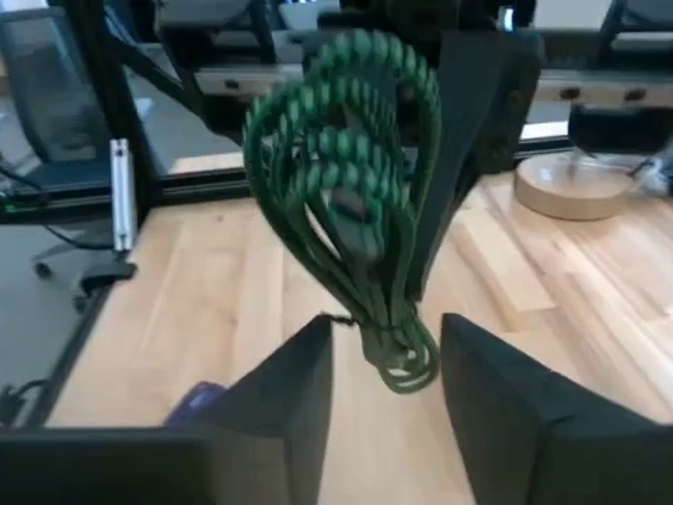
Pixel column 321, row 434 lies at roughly 3.3 in from the camera.
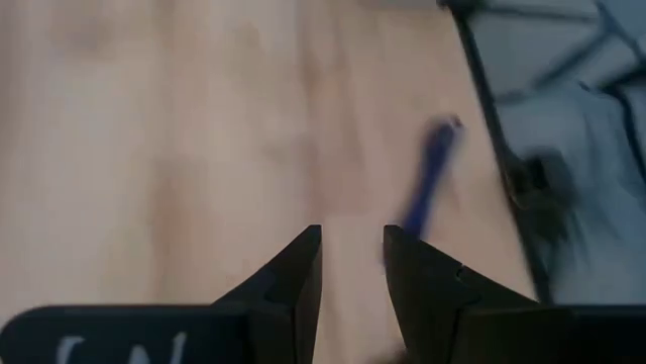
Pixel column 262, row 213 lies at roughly 11.1 in from the camera.
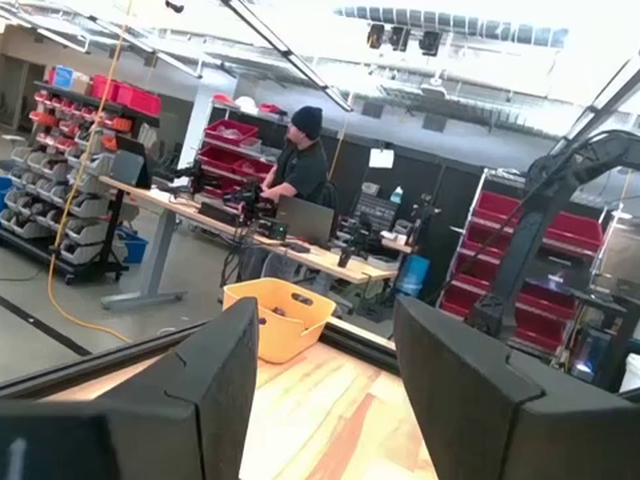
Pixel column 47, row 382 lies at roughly 16.2 in from the camera.
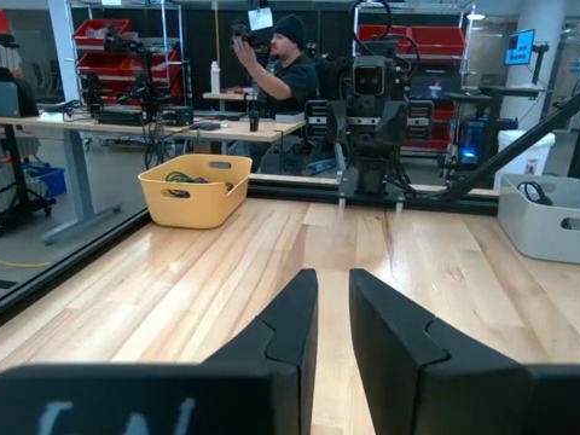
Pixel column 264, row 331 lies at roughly 2.7 in from the camera.
